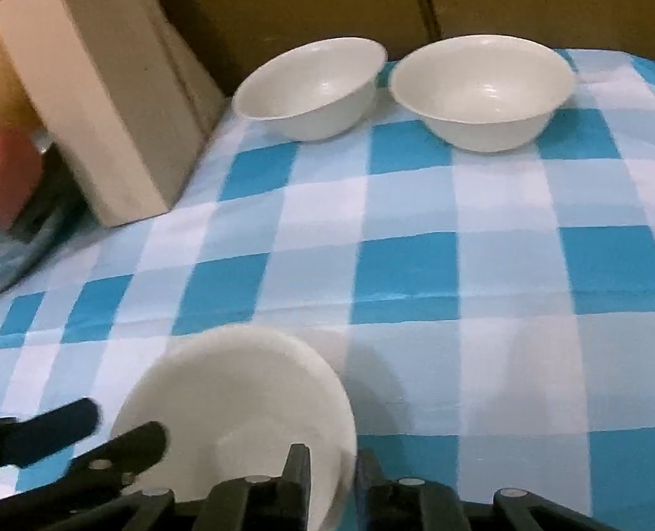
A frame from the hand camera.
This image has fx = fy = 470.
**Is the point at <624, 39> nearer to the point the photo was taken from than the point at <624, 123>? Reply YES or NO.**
NO

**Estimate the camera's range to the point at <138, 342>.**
It's about 27.5cm away.

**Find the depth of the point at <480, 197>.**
25.7cm, roughly.

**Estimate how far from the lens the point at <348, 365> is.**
Roughly 21.7cm.

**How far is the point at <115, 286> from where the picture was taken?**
It's 32.0cm away.

